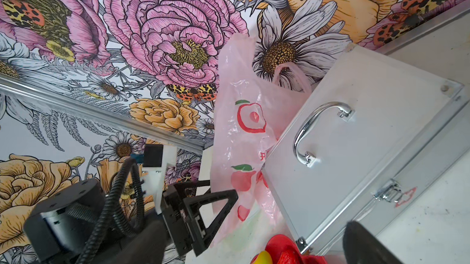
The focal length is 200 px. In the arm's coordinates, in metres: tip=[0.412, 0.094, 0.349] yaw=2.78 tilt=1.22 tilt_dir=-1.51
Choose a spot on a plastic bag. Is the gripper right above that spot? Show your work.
Plastic bag: pixel (246, 140)
Going straight down, the gripper lands at: (438, 247)
Gap right in the picture ≈ -0.188 m
Gap up in the picture ≈ 0.152 m
Picture right, in the arm's axes = (cos(yaw), sin(yaw)) = (cos(2.78), sin(2.78)) = (-0.935, 0.354)
Picture up, in the arm's axes = (-sin(yaw), cos(yaw)) = (-0.354, -0.935)
Move = gap right × picture right + gap up × picture up = -0.188 × (-0.935, 0.354) + 0.152 × (-0.354, -0.935) = (0.122, -0.209) m
New position = tip + move = (0.412, 0.094) + (0.122, -0.209) = (0.534, -0.115) m
Distance to move = √(0.122² + (-0.209)²) = 0.242 m
Lined up (within 0.02 m)? 0.242 ≥ 0.02, so no
